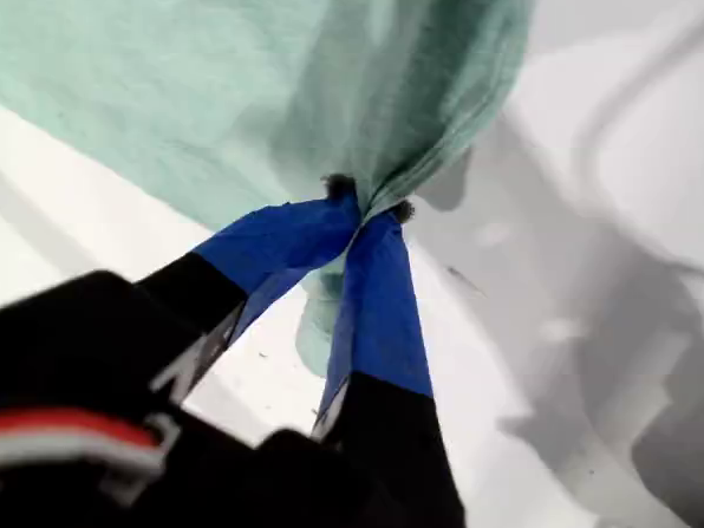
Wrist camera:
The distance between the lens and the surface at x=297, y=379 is 33 centimetres.
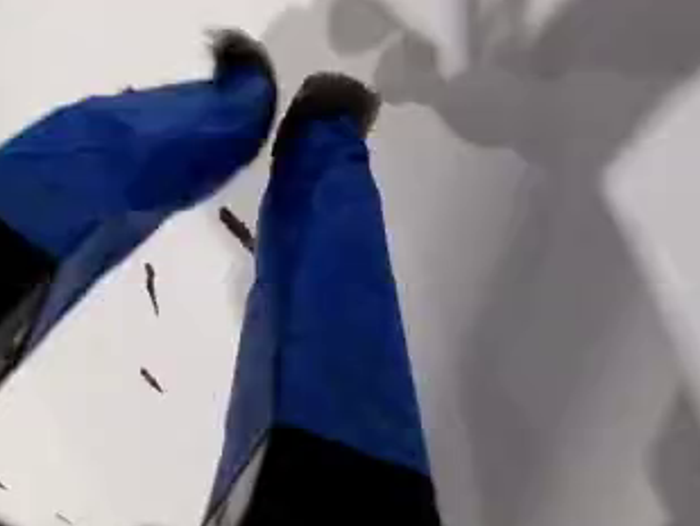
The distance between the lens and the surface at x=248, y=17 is 20 centimetres.
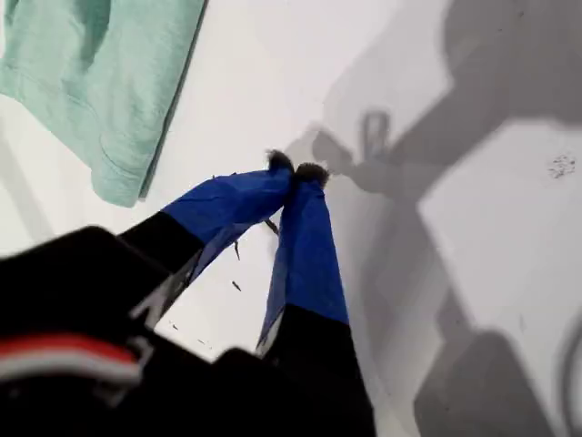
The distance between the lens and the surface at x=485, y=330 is 17 centimetres.
